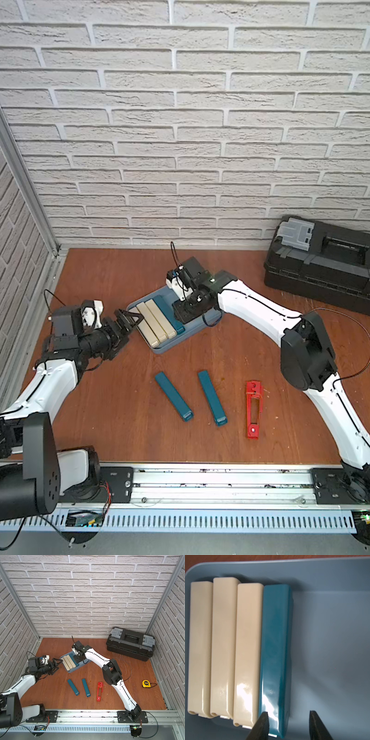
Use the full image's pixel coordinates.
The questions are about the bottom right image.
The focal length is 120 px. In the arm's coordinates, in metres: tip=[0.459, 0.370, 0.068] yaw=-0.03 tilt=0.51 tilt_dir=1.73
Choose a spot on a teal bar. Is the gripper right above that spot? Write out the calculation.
Teal bar: pixel (275, 649)
Where the gripper would land: (297, 697)
Error right in the picture ≈ -0.018 m
Error up in the picture ≈ 0.053 m
Picture right, in the arm's axes = (cos(yaw), sin(yaw)) = (cos(-0.03), sin(-0.03)) = (1.000, -0.030)
Picture up, in the arm's axes = (-sin(yaw), cos(yaw)) = (0.030, 1.000)
Move = error right × picture right + error up × picture up = -0.018 × (1.000, -0.030) + 0.053 × (0.030, 1.000) = (-0.016, 0.054) m
New position = tip + move = (0.459, 0.370) + (-0.016, 0.054) = (0.443, 0.424) m
Length of the move = √((-0.016)² + 0.054²) = 0.056 m
Lined up (within 0.02 m)? 0.056 ≥ 0.02, so no
